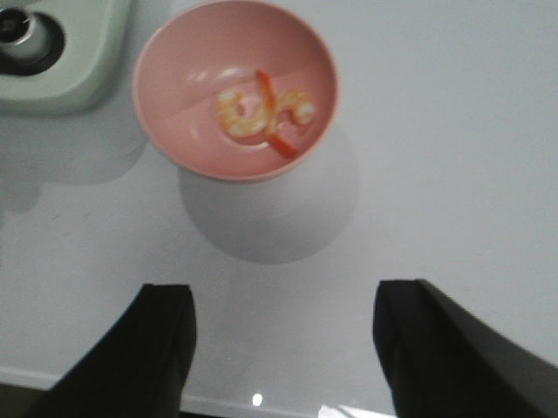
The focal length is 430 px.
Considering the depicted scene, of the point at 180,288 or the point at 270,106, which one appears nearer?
the point at 180,288

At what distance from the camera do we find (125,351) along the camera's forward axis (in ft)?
0.30

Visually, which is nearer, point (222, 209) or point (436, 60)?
point (222, 209)

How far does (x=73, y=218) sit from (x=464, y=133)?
0.992ft

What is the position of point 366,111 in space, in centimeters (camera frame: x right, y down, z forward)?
(7.1, -6.9, 33.9)

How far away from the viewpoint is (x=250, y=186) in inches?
12.78

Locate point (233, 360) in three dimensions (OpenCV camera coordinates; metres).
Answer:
(-0.029, 0.109, 0.291)

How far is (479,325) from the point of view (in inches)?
3.71

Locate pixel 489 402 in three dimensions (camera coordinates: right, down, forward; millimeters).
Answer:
(36, 35, 74)

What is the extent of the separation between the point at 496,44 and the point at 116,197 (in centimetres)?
32.8

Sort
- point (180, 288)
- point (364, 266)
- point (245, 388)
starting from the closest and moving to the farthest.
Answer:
point (180, 288)
point (245, 388)
point (364, 266)

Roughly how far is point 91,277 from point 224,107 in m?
0.16

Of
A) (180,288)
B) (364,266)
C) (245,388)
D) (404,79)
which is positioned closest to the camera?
(180,288)

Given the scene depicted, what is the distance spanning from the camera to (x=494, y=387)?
0.07 m

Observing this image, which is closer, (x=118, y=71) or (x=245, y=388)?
(x=245, y=388)

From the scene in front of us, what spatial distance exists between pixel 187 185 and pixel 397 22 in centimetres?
22.1

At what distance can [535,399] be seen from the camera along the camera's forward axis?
69mm

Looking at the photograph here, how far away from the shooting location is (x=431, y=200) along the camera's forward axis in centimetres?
32.0

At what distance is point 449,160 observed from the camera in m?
0.33

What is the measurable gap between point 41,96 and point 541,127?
361 millimetres

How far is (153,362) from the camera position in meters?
0.09

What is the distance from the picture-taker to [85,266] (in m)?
0.31

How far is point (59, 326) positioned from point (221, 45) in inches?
9.02
